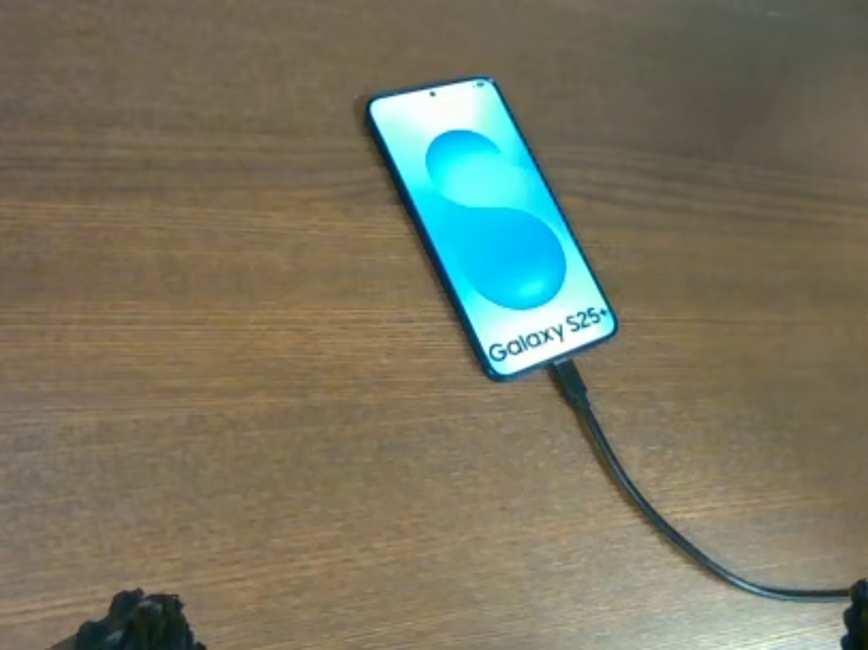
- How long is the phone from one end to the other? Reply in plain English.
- The real-world length of the phone comes to approximately 155 mm.
